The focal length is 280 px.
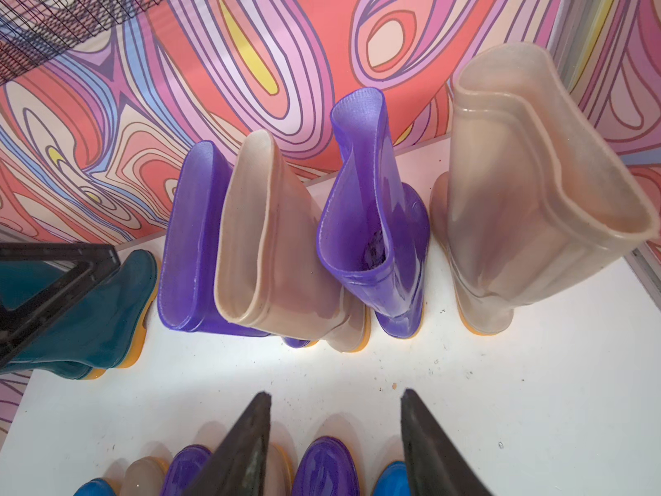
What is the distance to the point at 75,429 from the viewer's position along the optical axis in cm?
52.6

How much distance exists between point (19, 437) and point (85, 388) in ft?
0.527

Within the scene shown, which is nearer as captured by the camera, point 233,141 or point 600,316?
point 600,316

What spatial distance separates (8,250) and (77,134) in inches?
20.05

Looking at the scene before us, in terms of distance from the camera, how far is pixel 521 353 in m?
0.341

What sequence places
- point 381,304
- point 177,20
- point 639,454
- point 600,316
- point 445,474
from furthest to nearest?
point 177,20, point 600,316, point 639,454, point 381,304, point 445,474

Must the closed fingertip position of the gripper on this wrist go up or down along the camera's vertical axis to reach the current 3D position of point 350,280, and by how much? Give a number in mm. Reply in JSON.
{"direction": "up", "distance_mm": 33}

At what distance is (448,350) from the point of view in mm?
370

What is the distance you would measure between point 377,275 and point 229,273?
0.114 metres

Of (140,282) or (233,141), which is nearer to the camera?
(233,141)

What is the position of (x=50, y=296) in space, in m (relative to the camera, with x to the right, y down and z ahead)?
(-0.164, 0.027, 0.166)

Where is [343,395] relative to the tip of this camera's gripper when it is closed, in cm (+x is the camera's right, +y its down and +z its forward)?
(1.5, 14.3, 29.6)

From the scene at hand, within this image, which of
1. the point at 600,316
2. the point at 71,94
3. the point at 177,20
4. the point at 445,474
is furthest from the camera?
the point at 71,94

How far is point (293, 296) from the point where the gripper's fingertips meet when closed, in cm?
12.8

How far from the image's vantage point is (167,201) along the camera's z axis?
66.1 cm

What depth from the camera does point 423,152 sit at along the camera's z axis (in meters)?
0.535

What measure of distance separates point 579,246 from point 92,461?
0.722 metres

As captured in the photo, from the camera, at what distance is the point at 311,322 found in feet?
0.809

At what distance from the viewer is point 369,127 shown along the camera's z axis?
0.711 feet

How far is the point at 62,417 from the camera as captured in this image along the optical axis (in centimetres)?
55.1

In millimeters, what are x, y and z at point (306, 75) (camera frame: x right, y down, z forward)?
(-39, -266, 460)

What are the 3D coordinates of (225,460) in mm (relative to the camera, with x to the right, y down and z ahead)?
(-24, 46, 65)

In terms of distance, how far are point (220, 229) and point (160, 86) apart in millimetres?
387

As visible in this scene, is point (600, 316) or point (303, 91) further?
point (303, 91)

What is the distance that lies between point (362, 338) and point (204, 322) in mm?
237

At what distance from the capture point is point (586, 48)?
1.334 ft

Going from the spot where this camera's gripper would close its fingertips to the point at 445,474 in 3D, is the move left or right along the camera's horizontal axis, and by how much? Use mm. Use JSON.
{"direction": "right", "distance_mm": 23}
